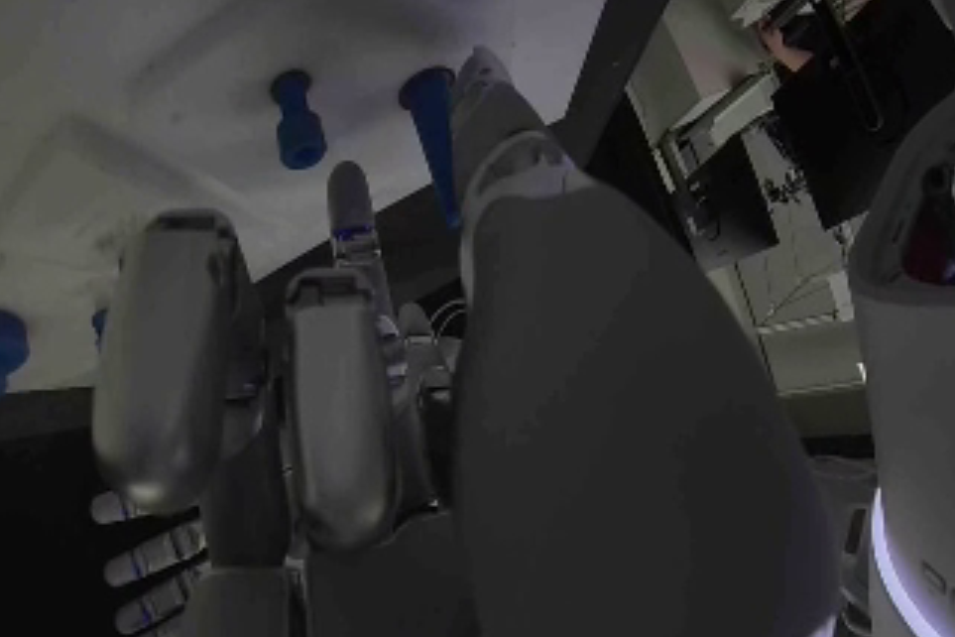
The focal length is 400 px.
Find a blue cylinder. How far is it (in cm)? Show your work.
Pixel: (301, 135)
Edge pixels: (288, 73), (306, 167)
Size in pixels = sqrt((306 - 288)^2 + (167 - 73)^2) = 96 px
True size ≈ 2.2 cm
Distance = focal length * true size / size in pixels = 400 * 2.2 / 96 = 9.2 cm
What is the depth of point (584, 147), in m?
0.336
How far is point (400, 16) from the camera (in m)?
0.103
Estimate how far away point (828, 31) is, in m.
0.682
